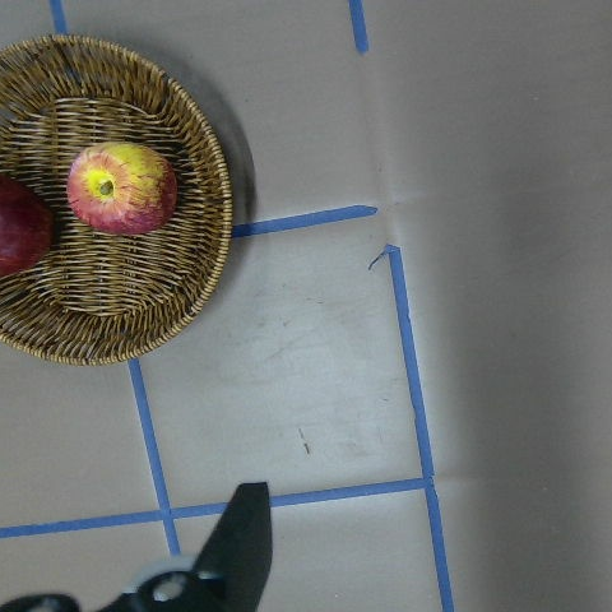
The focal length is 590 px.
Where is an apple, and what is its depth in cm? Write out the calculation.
Position in the image: (120, 189)
Edges: (122, 143), (122, 235)
Size in the image = 235 - 143 = 92 px
Real size ≈ 6.4 cm
Depth = focal length × real size / size in the image = 590 × 6.4 / 92 = 41.0 cm
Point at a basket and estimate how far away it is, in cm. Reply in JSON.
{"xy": [107, 339], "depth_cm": 47.8}
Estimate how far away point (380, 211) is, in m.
0.47
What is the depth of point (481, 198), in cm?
46.8
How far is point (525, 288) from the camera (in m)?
0.48
